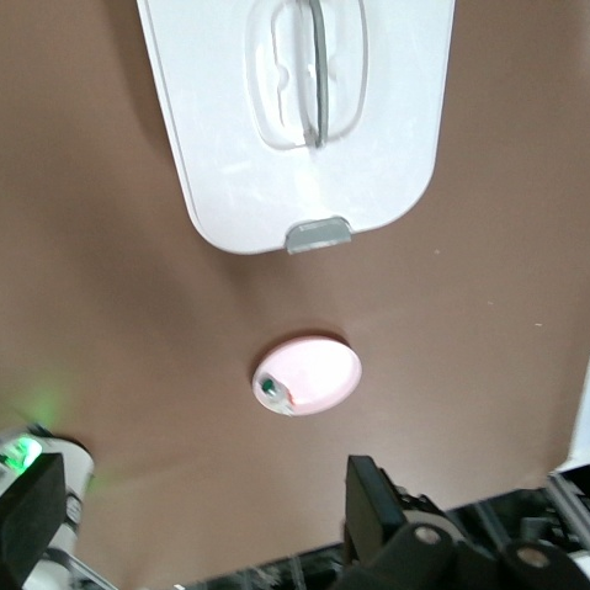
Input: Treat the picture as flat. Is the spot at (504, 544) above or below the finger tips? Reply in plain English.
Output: The spot at (504, 544) appears below the finger tips in the picture.
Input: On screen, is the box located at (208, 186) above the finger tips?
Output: Yes.
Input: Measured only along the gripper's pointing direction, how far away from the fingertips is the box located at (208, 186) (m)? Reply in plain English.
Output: 0.277 m more.
